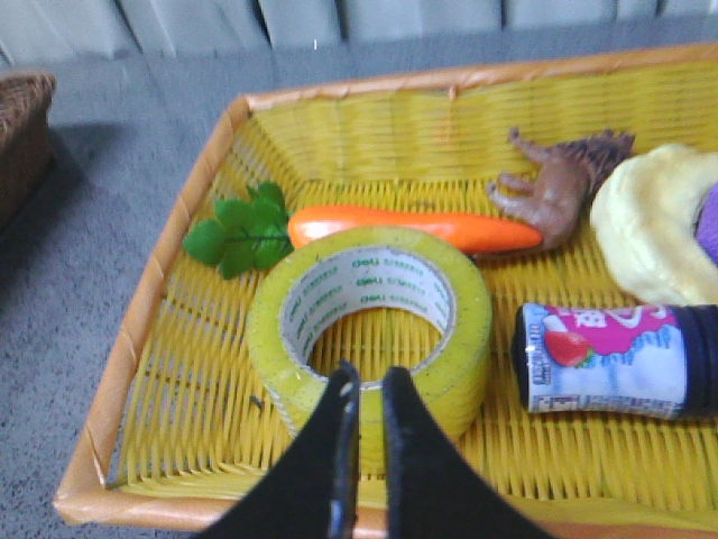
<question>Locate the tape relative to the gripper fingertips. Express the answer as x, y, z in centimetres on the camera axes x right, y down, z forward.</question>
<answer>(-0.9, -2.4, 16.9)</answer>
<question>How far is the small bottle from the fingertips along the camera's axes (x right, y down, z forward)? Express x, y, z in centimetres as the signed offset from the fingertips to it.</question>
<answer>(11.1, 0.9, 10.3)</answer>
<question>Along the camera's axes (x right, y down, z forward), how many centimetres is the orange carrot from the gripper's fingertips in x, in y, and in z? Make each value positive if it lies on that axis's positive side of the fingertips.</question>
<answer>(6.0, -4.6, 18.6)</answer>
